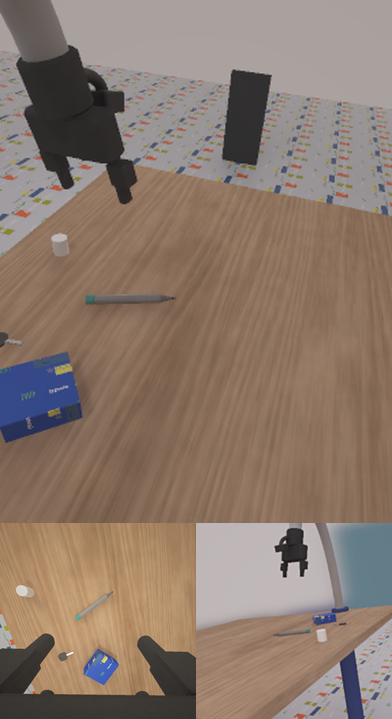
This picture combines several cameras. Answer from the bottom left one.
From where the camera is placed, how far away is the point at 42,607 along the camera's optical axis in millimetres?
267

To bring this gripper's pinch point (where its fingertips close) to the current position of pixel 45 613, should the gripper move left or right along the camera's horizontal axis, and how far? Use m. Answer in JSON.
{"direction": "left", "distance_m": 0.154}

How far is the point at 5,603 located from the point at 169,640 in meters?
0.550

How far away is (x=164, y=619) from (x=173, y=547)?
0.755 ft

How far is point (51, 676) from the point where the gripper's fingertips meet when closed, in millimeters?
310

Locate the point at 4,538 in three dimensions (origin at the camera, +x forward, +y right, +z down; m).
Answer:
(0.231, -0.237, -0.208)

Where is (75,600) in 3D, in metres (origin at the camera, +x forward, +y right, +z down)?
(0.277, -0.068, -0.063)

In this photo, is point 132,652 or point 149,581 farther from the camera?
point 132,652

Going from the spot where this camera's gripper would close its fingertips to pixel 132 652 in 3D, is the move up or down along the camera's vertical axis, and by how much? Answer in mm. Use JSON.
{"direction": "down", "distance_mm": 96}

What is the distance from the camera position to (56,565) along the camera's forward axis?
0.838 feet

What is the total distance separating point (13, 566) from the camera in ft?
0.795

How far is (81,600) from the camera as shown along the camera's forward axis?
27.9 cm

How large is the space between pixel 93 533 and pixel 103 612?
22.3 cm

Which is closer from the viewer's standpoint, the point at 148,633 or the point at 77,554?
the point at 77,554

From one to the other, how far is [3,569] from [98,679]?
0.416 m

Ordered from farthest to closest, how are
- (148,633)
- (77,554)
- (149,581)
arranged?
(148,633), (149,581), (77,554)

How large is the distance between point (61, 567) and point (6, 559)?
0.447ft

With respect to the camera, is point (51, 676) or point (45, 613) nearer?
point (45, 613)

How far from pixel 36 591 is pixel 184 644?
0.550m

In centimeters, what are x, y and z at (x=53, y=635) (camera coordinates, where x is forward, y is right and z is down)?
(28.5, -13.8, 4.5)

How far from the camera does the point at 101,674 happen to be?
0.292 m

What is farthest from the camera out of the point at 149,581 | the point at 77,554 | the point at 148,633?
the point at 148,633

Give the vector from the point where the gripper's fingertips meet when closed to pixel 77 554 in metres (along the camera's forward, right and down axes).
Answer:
(0.166, -0.057, -0.208)

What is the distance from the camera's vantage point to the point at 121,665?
334 millimetres

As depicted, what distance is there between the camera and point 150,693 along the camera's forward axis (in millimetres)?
373

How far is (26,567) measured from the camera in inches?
9.71

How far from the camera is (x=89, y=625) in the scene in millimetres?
295
